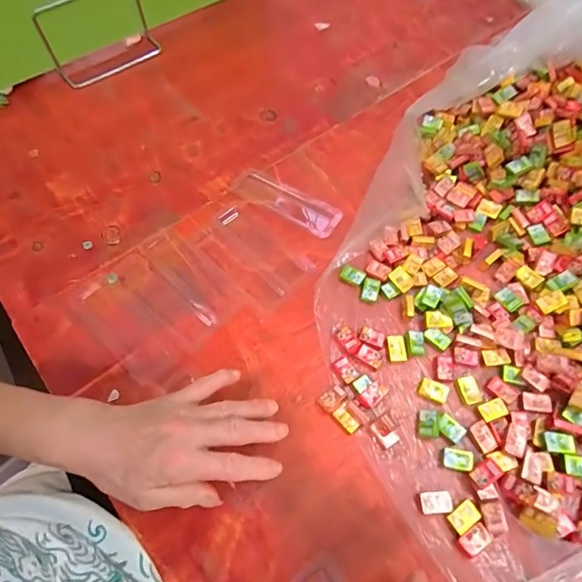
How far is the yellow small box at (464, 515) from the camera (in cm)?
35.2
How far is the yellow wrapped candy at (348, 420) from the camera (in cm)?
38.9
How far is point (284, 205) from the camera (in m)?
0.508
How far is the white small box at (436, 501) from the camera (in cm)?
35.8
